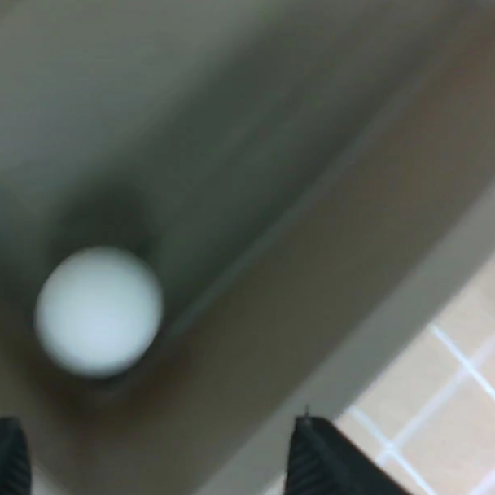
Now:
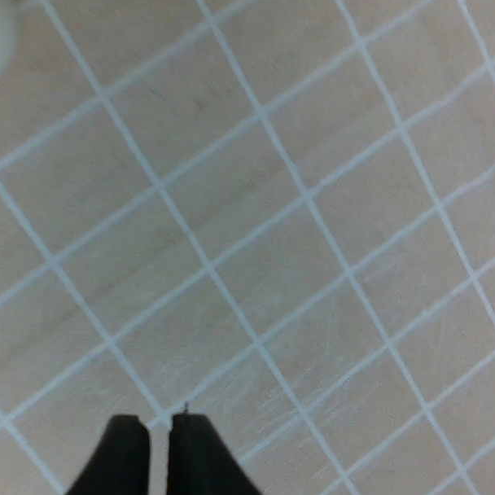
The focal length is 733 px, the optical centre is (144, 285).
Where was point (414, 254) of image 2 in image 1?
out of view
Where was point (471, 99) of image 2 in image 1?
out of view
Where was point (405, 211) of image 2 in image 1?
out of view
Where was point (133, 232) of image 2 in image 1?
out of view
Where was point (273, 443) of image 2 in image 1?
out of view
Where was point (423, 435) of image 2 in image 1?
out of view
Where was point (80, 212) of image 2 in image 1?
out of view
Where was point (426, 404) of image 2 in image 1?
out of view
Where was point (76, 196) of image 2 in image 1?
out of view
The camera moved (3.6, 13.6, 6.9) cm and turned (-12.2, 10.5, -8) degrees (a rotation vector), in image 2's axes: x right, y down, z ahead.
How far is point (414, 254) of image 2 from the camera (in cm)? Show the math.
Match in image 1: out of view, so can't triangulate
Estimated depth: about 31.0 cm
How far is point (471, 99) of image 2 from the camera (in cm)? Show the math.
Match in image 1: out of view, so can't triangulate
Estimated depth: about 30.2 cm
